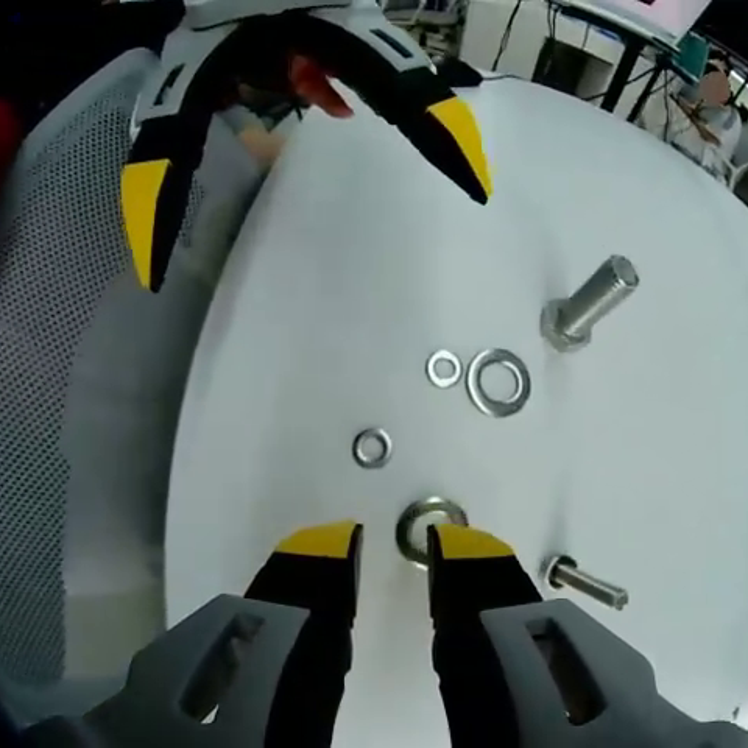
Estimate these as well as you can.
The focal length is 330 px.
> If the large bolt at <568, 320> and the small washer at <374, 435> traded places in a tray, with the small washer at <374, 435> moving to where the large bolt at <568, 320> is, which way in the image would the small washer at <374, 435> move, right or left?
right
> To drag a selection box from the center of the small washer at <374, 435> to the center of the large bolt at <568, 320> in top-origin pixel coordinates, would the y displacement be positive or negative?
negative
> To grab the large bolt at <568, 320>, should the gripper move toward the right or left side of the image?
right
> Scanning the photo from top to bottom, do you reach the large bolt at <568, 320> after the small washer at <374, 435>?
no
